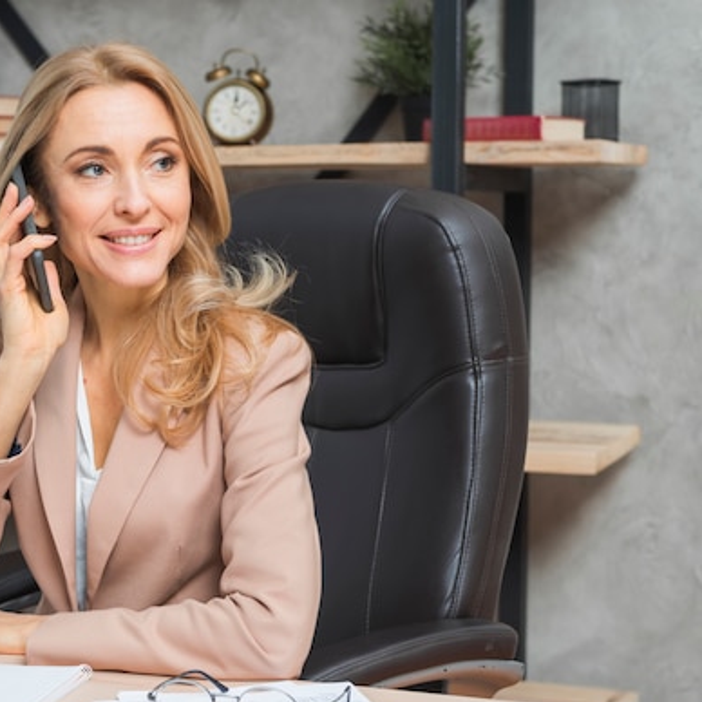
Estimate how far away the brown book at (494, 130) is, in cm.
246.7
